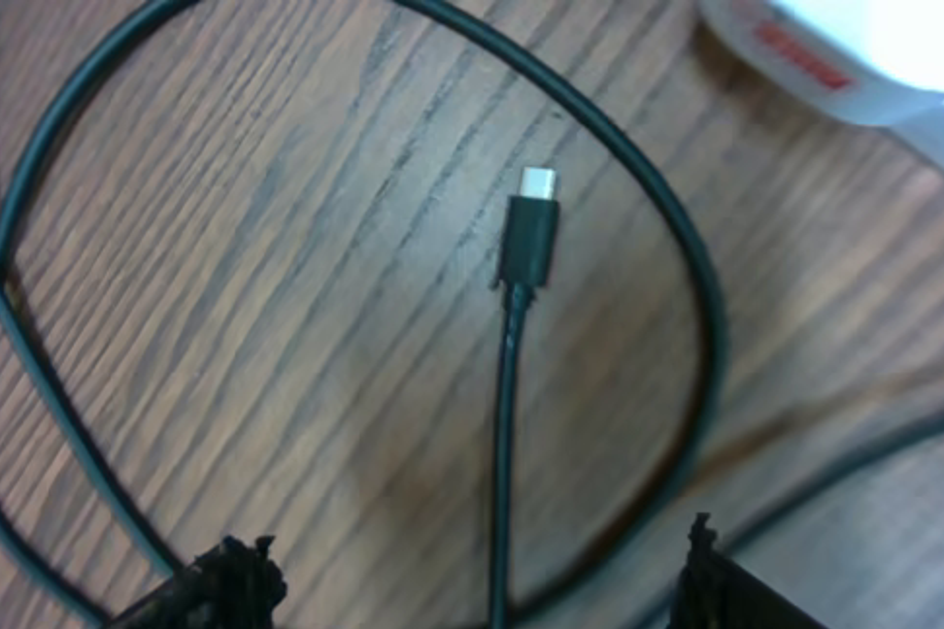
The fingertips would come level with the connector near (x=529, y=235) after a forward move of 72 mm.
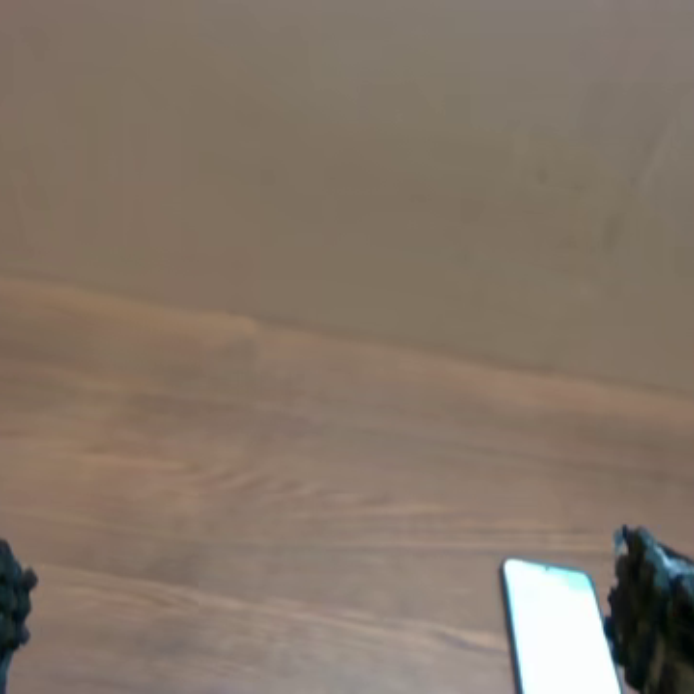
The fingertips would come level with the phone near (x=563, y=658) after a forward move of 241 mm.
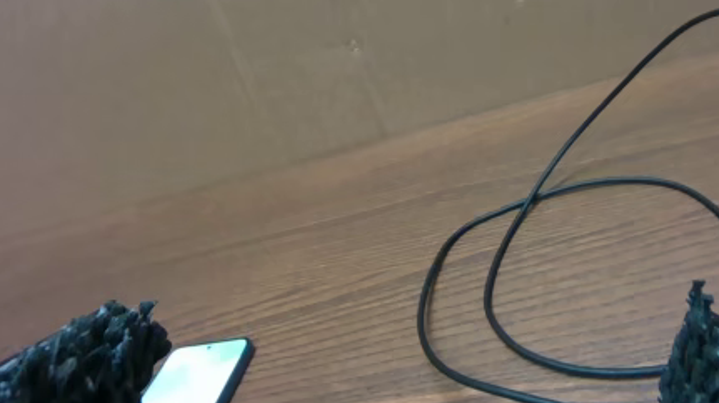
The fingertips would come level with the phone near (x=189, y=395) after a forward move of 189 mm.
